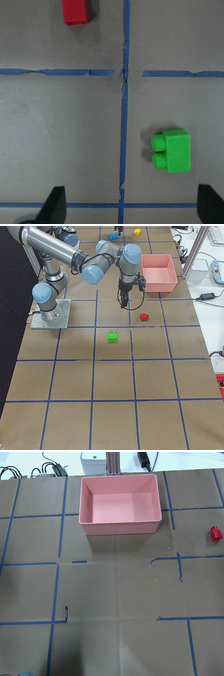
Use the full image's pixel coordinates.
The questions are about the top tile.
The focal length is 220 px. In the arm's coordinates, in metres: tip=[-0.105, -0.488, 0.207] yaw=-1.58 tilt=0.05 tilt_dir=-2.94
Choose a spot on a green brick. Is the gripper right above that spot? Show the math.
Green brick: pixel (176, 150)
Where the gripper would land: (120, 127)
Gap right in the picture ≈ 0.086 m
Gap up in the picture ≈ -0.034 m
Picture right, in the arm's axes = (cos(yaw), sin(yaw)) = (cos(-1.58), sin(-1.58)) = (-0.009, -1.000)
Picture up, in the arm's axes = (-sin(yaw), cos(yaw)) = (1.000, -0.009)
Move = gap right * picture right + gap up * picture up = 0.086 * (-0.009, -1.000) + (-0.034) * (1.000, -0.009) = (-0.035, -0.086) m
New position = tip + move = (-0.105, -0.488) + (-0.035, -0.086) = (-0.140, -0.574) m
Length of the move = sqrt((-0.035)^2 + (-0.086)^2) = 0.093 m
Lined up (within 0.02 m)? 0.093 >= 0.02, so no
